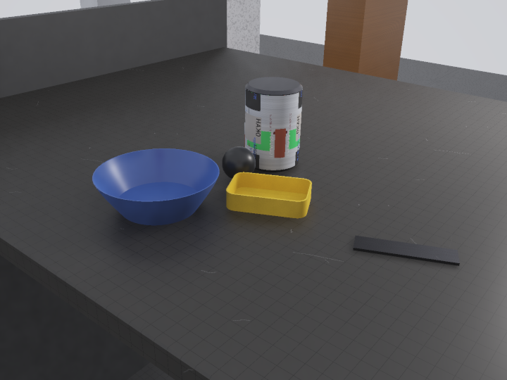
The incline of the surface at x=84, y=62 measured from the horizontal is 90°.
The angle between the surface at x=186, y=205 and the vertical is 31°.
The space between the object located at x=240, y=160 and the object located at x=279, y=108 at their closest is 11 millimeters.
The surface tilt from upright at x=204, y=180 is 32°.
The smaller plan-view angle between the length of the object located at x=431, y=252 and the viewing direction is 76°.
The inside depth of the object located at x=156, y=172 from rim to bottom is 35 millimeters.
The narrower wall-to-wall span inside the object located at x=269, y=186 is 57 millimeters.
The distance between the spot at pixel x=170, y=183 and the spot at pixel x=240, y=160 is 90 millimeters.
